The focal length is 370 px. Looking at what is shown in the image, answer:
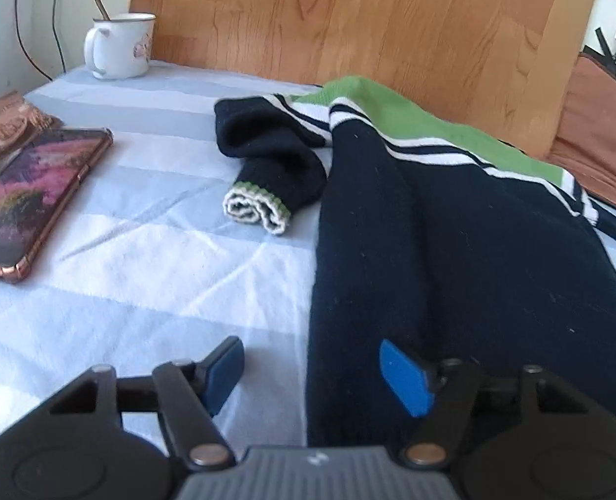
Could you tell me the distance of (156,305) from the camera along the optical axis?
0.156 metres

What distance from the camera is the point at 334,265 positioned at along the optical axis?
184mm

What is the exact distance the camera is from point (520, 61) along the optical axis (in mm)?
468

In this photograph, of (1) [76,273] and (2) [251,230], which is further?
(2) [251,230]

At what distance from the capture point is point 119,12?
41.5cm

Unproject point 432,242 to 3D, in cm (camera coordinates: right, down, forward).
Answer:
(8.4, -0.5, 23.6)

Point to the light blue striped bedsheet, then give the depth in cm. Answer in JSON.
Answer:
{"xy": [151, 276], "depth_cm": 16.7}

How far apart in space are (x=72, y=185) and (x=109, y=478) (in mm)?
200

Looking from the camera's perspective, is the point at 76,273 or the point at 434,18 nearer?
the point at 76,273

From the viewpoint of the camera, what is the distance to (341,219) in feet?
0.683

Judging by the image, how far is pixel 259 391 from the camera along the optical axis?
0.139 m

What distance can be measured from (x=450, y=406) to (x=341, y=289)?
0.103m

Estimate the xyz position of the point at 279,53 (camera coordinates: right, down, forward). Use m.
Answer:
(-0.043, -0.288, 0.480)

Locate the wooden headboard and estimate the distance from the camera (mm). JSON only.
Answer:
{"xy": [358, 5], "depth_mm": 435}

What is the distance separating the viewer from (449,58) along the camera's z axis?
479mm

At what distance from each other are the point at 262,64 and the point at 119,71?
8.28 inches

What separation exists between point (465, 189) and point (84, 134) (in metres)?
0.318

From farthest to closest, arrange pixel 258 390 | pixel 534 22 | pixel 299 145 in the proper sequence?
1. pixel 534 22
2. pixel 299 145
3. pixel 258 390

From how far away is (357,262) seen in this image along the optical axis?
7.34 inches
